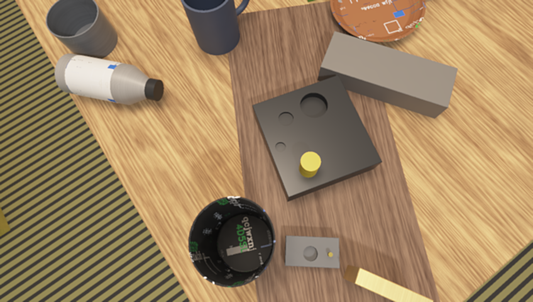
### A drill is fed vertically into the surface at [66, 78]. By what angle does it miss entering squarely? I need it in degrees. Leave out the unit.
39

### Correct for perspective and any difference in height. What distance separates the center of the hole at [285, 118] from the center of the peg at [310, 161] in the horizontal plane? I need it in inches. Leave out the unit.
2.8

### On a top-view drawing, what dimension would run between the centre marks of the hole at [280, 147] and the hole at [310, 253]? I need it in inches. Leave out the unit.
5.1

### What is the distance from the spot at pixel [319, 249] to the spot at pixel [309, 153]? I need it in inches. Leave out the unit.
4.5

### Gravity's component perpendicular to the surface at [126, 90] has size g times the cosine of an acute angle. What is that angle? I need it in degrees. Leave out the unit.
52

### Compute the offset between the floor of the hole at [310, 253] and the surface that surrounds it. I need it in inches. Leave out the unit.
0.3

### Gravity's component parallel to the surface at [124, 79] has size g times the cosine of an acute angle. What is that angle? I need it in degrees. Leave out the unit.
59

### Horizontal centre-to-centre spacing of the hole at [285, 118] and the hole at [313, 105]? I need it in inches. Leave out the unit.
1.6

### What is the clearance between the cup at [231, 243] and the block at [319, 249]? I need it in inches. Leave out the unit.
0.6

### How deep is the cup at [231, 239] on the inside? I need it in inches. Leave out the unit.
4.6

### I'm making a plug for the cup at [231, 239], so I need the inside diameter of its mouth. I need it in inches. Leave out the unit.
2.9

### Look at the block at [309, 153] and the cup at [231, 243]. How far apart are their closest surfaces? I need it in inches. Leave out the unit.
1.5

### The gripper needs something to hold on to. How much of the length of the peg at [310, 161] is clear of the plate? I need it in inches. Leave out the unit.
1.3

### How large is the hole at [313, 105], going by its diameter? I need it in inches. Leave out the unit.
1.4

